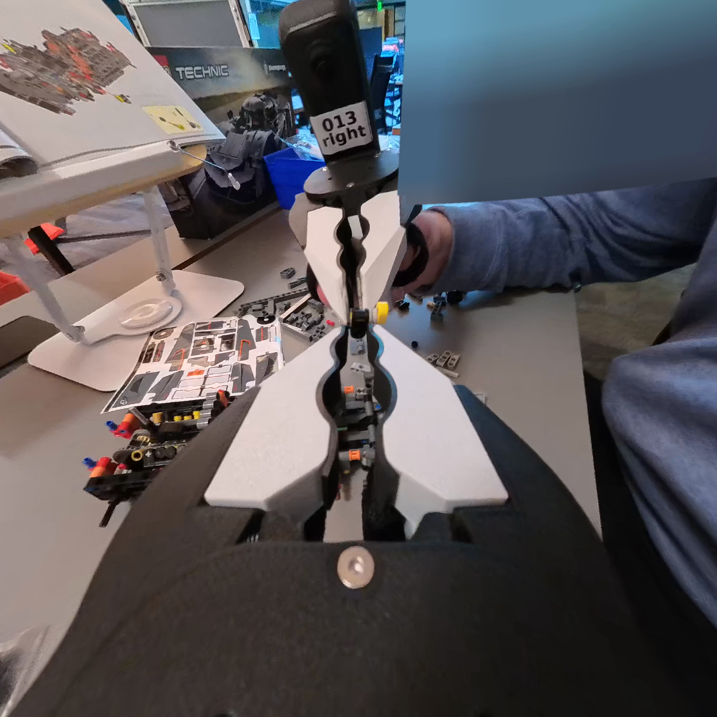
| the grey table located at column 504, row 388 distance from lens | 0.29 m |
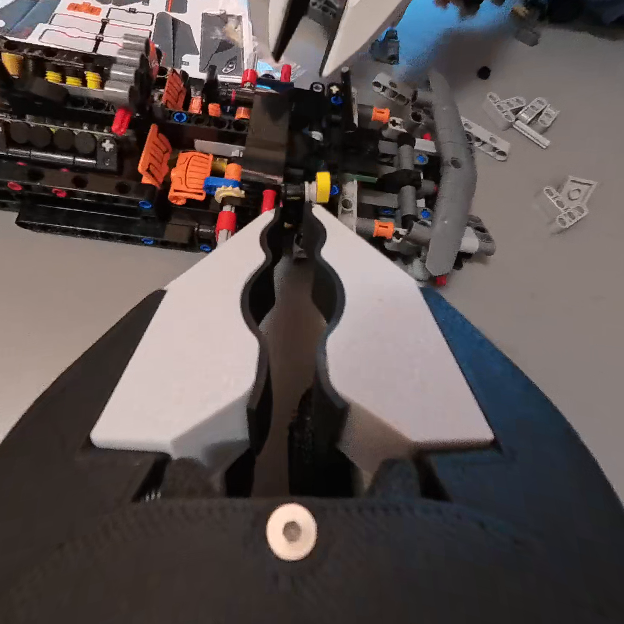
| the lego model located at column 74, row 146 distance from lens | 0.14 m |
